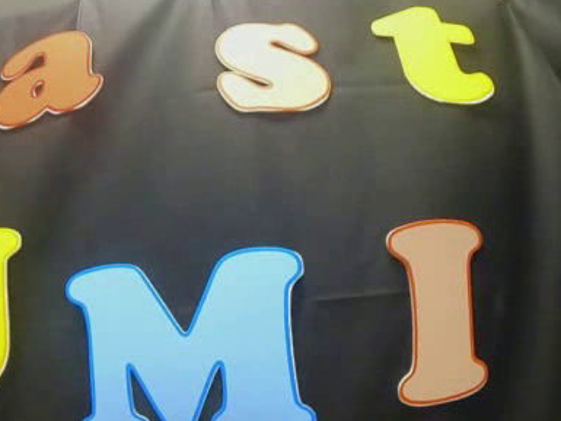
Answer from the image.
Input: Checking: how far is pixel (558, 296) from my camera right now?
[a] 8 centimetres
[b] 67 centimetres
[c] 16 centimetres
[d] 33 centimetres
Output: b
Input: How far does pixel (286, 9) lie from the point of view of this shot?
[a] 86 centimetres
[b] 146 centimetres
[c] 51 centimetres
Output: a
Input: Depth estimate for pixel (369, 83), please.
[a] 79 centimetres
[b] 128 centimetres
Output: a
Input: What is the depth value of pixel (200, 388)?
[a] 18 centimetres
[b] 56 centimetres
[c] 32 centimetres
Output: b
